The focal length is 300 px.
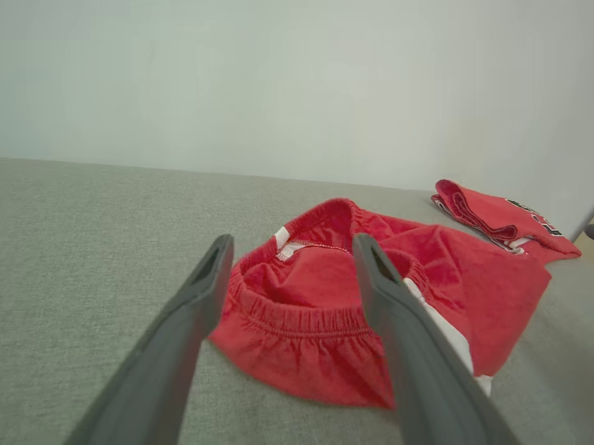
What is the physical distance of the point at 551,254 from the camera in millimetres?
424

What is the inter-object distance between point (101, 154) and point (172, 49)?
21.0 centimetres

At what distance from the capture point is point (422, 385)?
0.197ft

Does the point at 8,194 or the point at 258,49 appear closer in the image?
the point at 8,194

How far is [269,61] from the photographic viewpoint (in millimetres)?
507

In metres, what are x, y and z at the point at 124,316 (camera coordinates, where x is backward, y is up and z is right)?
(-0.181, -0.058, -0.106)

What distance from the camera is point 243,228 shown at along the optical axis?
0.288 m

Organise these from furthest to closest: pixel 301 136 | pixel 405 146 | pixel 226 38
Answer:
pixel 405 146 > pixel 301 136 > pixel 226 38

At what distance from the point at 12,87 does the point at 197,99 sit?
26.5cm

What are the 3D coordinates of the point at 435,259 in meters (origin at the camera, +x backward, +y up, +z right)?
(-0.222, -0.026, 0.099)

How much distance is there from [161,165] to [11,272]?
1.236 ft

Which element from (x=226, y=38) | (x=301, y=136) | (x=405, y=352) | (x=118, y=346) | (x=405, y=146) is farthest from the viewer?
(x=405, y=146)

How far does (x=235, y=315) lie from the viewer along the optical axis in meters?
0.182

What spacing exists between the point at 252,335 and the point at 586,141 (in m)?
1.200

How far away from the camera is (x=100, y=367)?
0.155m

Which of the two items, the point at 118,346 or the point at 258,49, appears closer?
the point at 118,346

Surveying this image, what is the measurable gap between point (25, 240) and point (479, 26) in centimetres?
81.2

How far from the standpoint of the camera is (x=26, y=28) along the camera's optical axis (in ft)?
1.227

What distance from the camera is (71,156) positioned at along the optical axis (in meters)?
0.473

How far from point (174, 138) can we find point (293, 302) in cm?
43.2

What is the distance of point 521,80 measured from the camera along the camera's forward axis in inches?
27.70

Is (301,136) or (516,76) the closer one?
(301,136)

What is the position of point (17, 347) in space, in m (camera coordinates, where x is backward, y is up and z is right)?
(-0.151, -0.067, -0.149)
